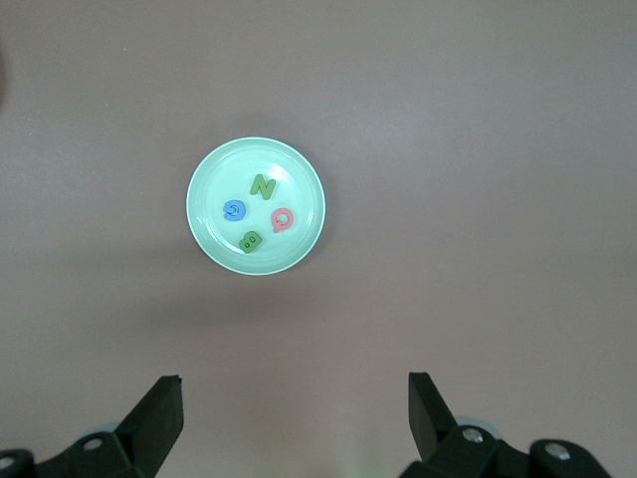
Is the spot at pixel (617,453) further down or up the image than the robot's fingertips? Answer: down
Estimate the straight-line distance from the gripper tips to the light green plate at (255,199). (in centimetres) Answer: 43.3
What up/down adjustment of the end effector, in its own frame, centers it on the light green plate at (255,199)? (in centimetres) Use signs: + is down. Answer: -7.2
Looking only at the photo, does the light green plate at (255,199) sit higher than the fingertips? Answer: yes
